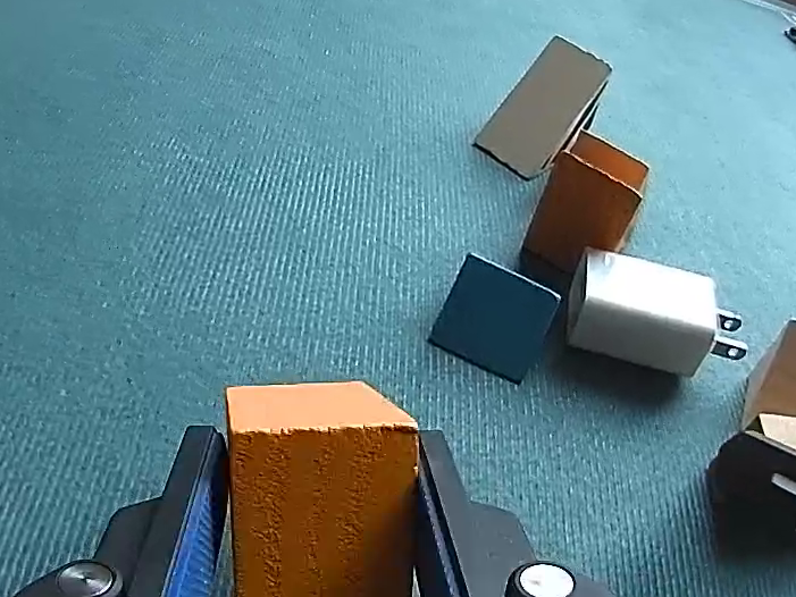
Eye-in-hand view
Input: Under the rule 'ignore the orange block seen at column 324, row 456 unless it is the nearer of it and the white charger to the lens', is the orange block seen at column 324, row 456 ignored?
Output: no
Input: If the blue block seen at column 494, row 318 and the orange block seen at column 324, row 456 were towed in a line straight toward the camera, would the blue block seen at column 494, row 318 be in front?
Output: no
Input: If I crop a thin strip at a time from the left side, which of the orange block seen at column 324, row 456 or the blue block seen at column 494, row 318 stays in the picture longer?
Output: the blue block
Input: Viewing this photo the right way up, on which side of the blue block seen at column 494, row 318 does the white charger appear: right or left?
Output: right
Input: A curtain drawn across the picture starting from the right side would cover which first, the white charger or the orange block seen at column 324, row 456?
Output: the white charger
